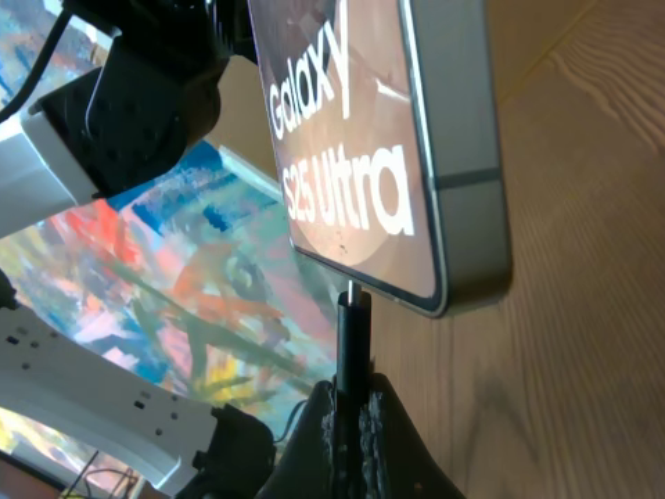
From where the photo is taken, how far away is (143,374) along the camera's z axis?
4.229 ft

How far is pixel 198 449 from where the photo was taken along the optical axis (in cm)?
37.1

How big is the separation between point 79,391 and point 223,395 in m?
1.005

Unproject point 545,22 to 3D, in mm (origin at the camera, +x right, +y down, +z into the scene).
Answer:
(311, -331, 645)

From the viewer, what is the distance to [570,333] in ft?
1.113

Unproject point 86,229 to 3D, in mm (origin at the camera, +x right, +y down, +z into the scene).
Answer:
(-561, -46, 1027)

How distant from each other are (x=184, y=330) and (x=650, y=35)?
1099 millimetres

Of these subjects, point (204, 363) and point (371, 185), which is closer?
point (371, 185)

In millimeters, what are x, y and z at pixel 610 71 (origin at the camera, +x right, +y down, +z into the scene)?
(311, -199, 493)

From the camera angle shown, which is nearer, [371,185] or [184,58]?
[371,185]

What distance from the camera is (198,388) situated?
4.244ft

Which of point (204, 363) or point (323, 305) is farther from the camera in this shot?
point (204, 363)

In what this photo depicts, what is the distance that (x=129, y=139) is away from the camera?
21.7 centimetres

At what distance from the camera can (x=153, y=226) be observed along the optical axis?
999 mm

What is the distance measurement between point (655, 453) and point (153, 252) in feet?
3.272

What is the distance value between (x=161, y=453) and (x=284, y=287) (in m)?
0.687

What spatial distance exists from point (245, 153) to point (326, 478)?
2.729 feet

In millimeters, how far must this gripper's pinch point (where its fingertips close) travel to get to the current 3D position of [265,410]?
1298

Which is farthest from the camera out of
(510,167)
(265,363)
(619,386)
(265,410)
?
(265,410)

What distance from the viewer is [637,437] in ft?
0.838

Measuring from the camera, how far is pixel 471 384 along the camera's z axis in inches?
15.83

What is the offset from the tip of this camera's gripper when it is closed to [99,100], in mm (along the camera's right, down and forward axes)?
(-109, -104, 113)

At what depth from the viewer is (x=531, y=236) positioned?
44.9cm

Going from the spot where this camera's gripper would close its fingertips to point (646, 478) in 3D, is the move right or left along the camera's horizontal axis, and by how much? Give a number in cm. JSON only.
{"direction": "right", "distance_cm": 17.0}

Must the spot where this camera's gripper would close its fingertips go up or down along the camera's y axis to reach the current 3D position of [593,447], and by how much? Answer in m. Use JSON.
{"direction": "down", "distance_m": 0.088}

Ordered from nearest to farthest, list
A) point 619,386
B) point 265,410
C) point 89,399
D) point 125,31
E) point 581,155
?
point 125,31 → point 619,386 → point 89,399 → point 581,155 → point 265,410

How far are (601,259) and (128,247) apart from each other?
0.972m
